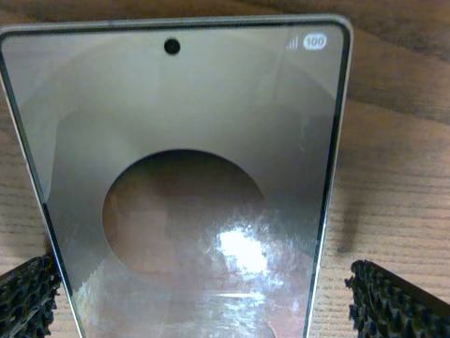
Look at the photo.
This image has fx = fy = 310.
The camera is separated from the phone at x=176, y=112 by 76 mm.
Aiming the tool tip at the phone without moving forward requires 8 mm left and 52 mm up.
